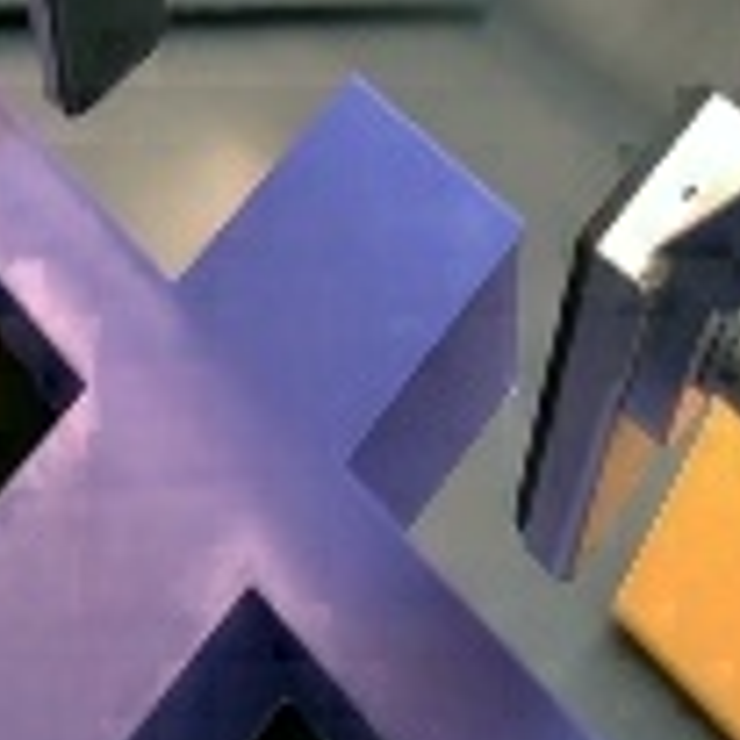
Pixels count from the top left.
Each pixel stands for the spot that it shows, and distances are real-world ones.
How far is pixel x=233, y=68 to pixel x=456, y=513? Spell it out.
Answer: Nineteen centimetres.
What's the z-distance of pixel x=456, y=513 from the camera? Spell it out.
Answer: Twenty-eight centimetres.
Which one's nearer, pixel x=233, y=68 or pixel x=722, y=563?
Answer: Pixel x=722, y=563.
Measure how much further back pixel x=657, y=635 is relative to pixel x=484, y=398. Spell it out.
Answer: Eleven centimetres.
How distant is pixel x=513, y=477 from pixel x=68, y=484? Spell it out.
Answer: Nineteen centimetres.
